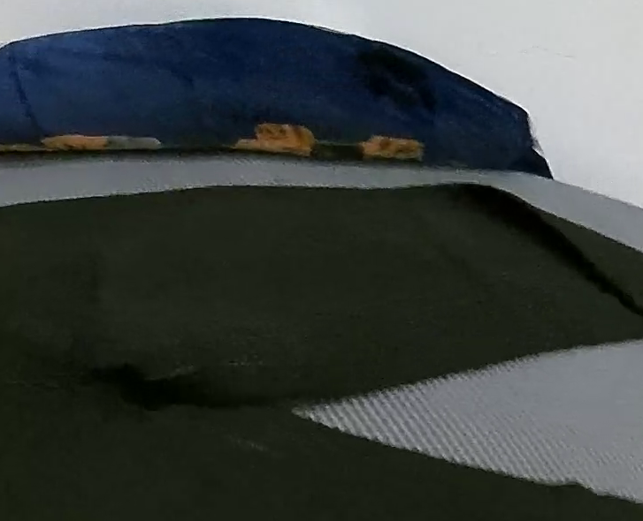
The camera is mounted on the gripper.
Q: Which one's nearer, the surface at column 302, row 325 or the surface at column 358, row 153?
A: the surface at column 302, row 325
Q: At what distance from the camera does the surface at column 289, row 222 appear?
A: ~39.6 cm
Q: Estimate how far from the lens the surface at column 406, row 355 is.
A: ~31.0 cm
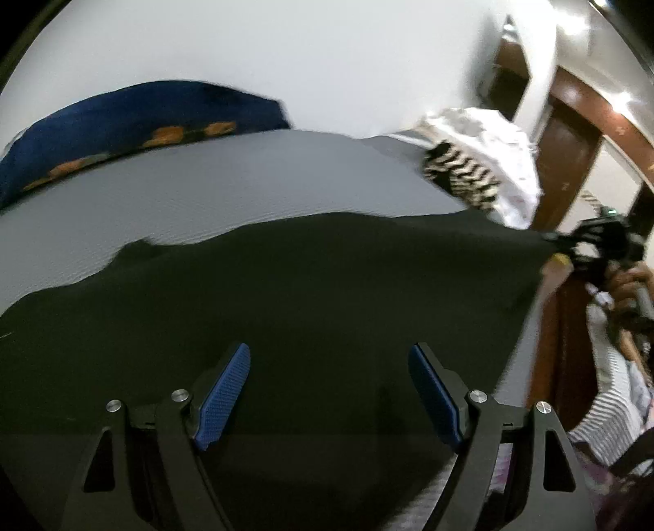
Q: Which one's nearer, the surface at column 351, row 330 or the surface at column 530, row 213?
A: the surface at column 351, row 330
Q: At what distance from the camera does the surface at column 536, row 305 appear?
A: ~27.7 cm
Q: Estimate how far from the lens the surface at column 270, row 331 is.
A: ~13.7 cm
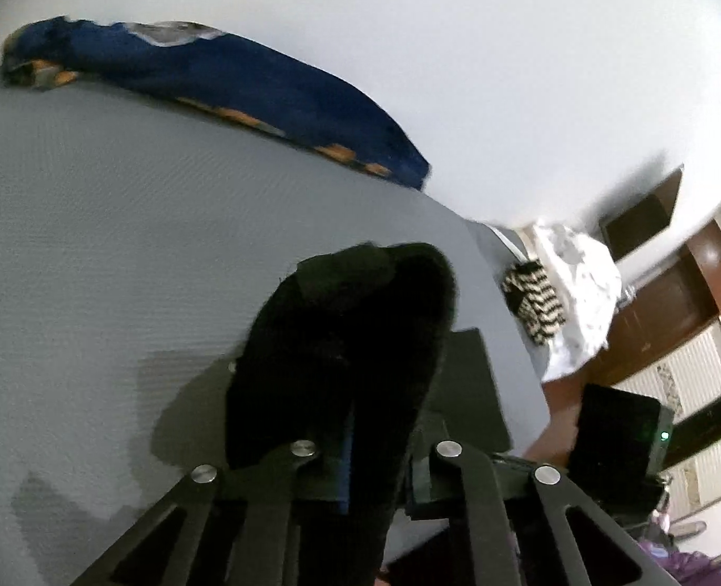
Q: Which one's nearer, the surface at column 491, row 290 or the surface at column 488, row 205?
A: the surface at column 491, row 290
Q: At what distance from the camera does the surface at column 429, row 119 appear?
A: ~60.2 cm
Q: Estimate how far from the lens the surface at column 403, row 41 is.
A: ~42.9 cm
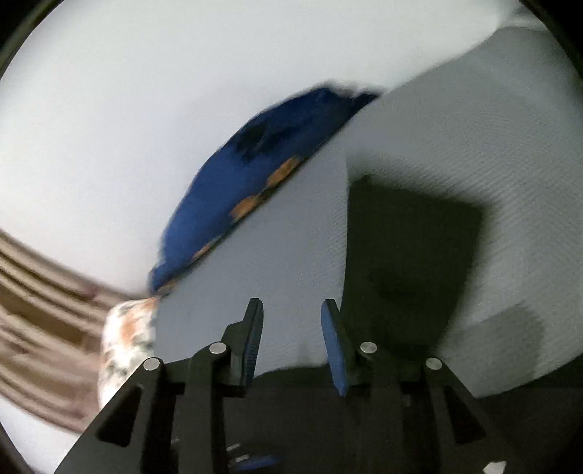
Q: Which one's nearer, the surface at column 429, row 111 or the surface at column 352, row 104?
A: the surface at column 429, row 111
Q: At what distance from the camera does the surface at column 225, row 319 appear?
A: ~34.9 cm
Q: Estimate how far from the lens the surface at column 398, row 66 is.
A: ~26.1 cm
